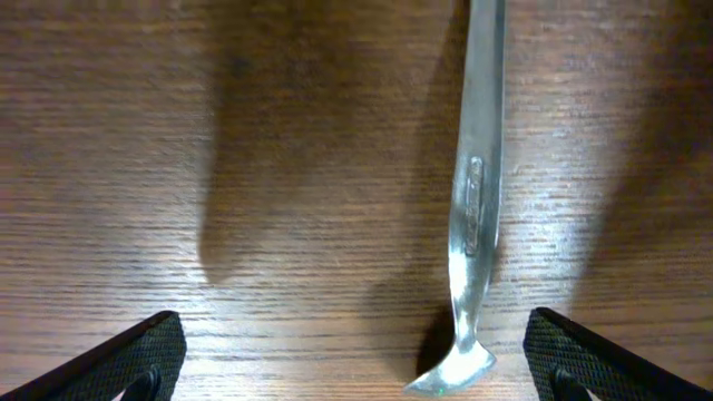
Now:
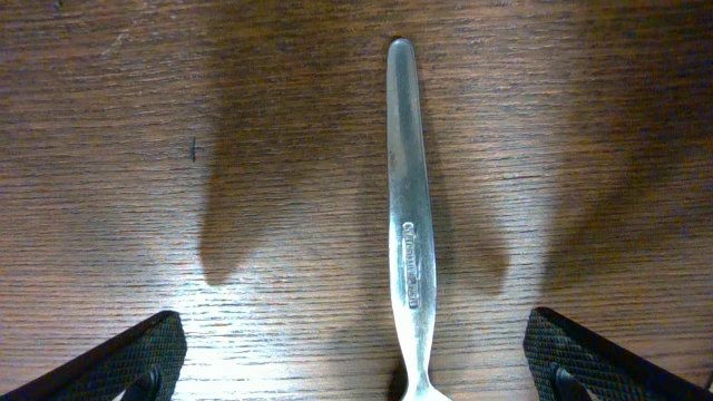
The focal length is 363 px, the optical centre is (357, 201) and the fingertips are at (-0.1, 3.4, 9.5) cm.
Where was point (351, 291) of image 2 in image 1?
[396, 241]
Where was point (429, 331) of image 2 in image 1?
[482, 283]
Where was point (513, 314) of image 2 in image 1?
[561, 270]
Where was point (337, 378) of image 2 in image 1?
[367, 336]
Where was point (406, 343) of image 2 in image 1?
[456, 294]
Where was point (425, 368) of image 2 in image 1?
[474, 322]
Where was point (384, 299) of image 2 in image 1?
[431, 249]
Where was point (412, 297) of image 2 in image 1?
[470, 245]
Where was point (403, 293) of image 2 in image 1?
[461, 239]
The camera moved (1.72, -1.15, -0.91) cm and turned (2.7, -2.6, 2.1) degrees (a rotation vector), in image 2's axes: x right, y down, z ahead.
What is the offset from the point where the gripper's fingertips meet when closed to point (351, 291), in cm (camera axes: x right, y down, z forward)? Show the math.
Match in image 1: (396, 241)
Lens distortion: small
Without the rotation = (396, 241) rotated by (-2.7, 2.6, -2.1) degrees = (415, 257)
Disparity in x = 415 - 351 = 64 px
Pixels from centre = 415 - 357 = 58 px
Depth = (focal length × move right - pixels from centre × move ahead) / disparity = (363 × 1.72 - 58 × (-0.91)) / 64 = (624.36 - (-52.78)) / 64 = 677.14 / 64 = 10.6 cm
Right of the camera = (x - centre x) × depth / focal length = (351 - 357) × 10.6 / 363 = -0.2 cm
Down from the camera = (y - centre y) × depth / focal length = (291 - 201) × 10.6 / 363 = 2.6 cm
Offset = (right, down, depth) - fingertips = (-0.2, 2.6, 10.6) - (-0.1, 3.4, 9.5) = (-0.1, -0.8, 1.1) cm
Would the fingertips close on that exact spot? maybe
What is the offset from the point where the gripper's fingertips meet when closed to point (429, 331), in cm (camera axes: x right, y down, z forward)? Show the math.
Match in image 1: (482, 283)
Lens distortion: small
Without the rotation = (482, 283) rotated by (-2.7, 2.6, -2.1) degrees = (506, 298)
Disparity in x = 506 - 429 = 77 px
Pixels from centre = 506 - 357 = 149 px
Depth = (focal length × move right - pixels from centre × move ahead) / disparity = (363 × 1.72 - 149 × (-0.91)) / 77 = (624.36 - (-135.59)) / 77 = 759.95 / 77 = 9.9 cm
Right of the camera = (x - centre x) × depth / focal length = (429 - 357) × 9.9 / 363 = 2.0 cm
Down from the camera = (y - centre y) × depth / focal length = (331 - 201) × 9.9 / 363 = 3.5 cm
Offset = (right, down, depth) - fingertips = (2.0, 3.5, 9.9) - (-0.1, 3.4, 9.5) = (2.1, 0.1, 0.4) cm
Would the fingertips close on that exact spot? maybe
